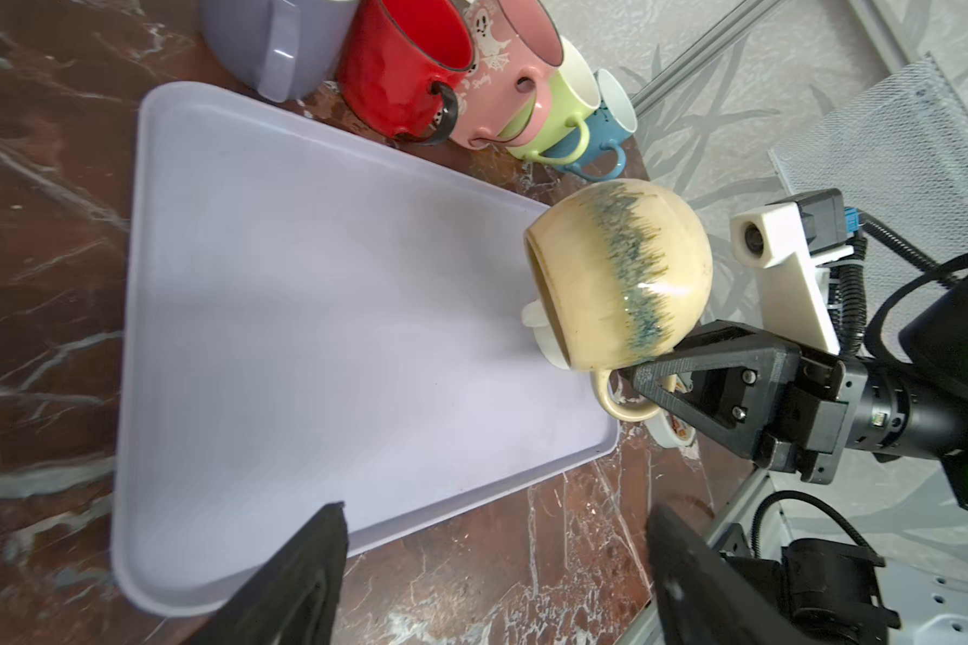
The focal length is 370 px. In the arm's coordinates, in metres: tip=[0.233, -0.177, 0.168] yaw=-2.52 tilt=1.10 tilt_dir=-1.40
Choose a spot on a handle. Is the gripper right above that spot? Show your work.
Handle: pixel (284, 37)
Spot straight below the gripper: (311, 524)
Offset right in the image ~ -0.083 m
Offset up in the image ~ 0.229 m
Image right, in the arm's axes = (cos(yaw), sin(yaw)) = (cos(-2.52), sin(-2.52)) = (-0.813, -0.582)
Image up, in the arm's axes = (-sin(yaw), cos(yaw)) = (0.582, -0.813)
Move = offset right * image right + offset up * image up = -0.083 * (-0.813, -0.582) + 0.229 * (0.582, -0.813) = (0.201, -0.138) m
Target = tip + move = (0.233, -0.177) + (0.201, -0.138) = (0.434, -0.315) m
Distance to move = sqrt(0.201**2 + (-0.138)**2) = 0.244 m
Lined up (within 0.02 m)? 0.244 >= 0.02, so no
